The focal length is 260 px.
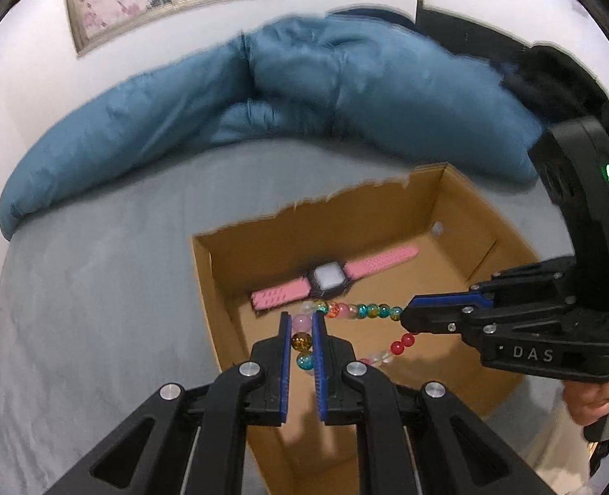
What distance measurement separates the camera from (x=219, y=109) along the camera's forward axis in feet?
1.574

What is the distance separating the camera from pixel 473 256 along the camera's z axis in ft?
0.884

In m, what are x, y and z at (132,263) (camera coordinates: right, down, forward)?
(-0.256, 0.021, 0.320)

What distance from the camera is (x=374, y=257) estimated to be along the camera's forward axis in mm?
314

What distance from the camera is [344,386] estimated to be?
7.2 cm

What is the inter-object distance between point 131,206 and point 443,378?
56.7 centimetres

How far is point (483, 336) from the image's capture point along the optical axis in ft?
0.293

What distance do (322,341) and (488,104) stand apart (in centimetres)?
47.6

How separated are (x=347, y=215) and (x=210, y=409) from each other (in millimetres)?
230

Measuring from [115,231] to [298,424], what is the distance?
422mm

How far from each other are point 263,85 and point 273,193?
0.872 feet

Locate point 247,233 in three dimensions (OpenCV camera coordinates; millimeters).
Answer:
(-50, -13, 222)

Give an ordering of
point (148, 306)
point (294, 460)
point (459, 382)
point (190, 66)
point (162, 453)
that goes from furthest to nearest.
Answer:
point (190, 66), point (148, 306), point (459, 382), point (294, 460), point (162, 453)

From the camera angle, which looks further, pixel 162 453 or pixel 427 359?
pixel 427 359

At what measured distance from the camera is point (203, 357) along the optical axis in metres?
0.237

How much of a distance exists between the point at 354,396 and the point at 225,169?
47.6cm

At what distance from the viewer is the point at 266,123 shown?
19.66 inches

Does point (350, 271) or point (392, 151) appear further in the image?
point (392, 151)

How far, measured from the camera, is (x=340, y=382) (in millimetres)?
73

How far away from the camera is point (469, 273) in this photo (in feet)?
0.925

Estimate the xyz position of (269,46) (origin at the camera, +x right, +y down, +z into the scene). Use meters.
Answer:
(-0.064, -0.397, 0.384)

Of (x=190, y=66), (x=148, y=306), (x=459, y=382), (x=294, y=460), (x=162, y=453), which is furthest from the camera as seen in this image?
(x=190, y=66)

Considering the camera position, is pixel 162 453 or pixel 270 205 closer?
pixel 162 453
